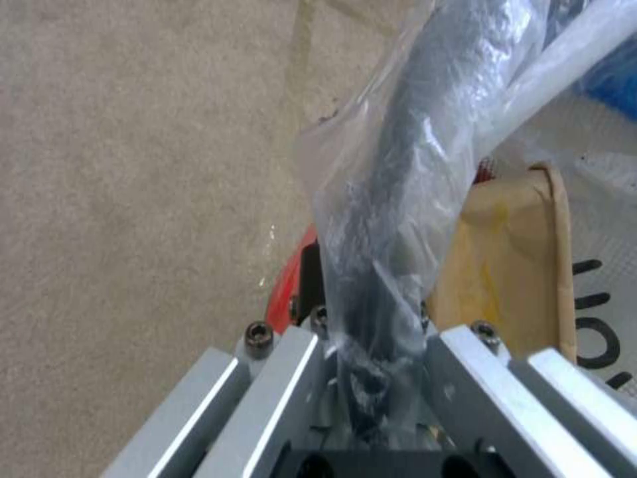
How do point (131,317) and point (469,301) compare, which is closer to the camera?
Point (469,301).
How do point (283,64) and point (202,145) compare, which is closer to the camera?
Point (202,145).
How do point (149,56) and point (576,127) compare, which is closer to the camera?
Point (576,127).
